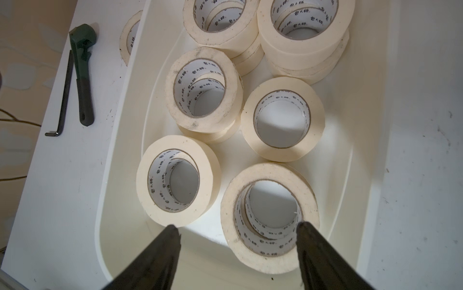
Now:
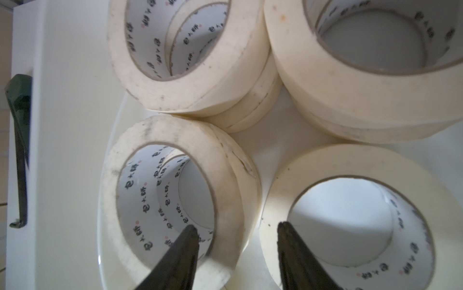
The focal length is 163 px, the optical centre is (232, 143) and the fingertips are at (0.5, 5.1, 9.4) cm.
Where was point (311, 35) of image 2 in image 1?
[272, 23]
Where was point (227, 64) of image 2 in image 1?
[239, 29]
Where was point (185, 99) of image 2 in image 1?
[219, 41]
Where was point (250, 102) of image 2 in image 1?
[246, 54]
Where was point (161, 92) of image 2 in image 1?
[207, 37]
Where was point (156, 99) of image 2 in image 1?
[204, 40]
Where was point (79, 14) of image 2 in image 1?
out of view
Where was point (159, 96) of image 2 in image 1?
[206, 38]
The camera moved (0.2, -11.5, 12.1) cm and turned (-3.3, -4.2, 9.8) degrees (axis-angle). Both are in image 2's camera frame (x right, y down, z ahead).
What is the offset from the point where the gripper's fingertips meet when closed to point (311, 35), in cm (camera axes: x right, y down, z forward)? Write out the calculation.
Same point in image 1: (272, 23)
Lens distortion: small
With the camera's turn undone = (272, 23) rotated by (3.3, 4.2, -9.8) degrees = (264, -1)
Parallax in x = 264 − 311 = -47 px
Pixels from centre = 264 − 232 = 32 px
Depth = (focal length × move right − pixels from centre × move ahead) ÷ parallax = (163 × 0.2 − 32 × 12.1) ÷ (-47) = (32.6 − 387.2) ÷ (-47) = -354.6 ÷ (-47) = 7.5 cm
Right of the camera ≈ 3.6 cm
Down from the camera ≈ -4.6 cm
Offset = (right, down, depth) − fingertips = (3.6, -4.6, 7.5) − (0.5, 5.1, 9.4) = (3.1, -9.7, -1.9) cm
Between the fingers? no
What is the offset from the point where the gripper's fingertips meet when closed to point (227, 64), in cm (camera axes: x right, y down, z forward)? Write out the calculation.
Same point in image 1: (239, 29)
Lens distortion: small, but non-square pixels can throw off triangulation
Estimated depth ≈ 9.1 cm
Right of the camera ≈ -0.3 cm
Down from the camera ≈ -4.1 cm
Offset = (right, down, depth) − fingertips = (-0.3, -4.1, 9.1) − (0.5, 5.1, 9.4) = (-0.8, -9.2, -0.3) cm
Between the fingers? no
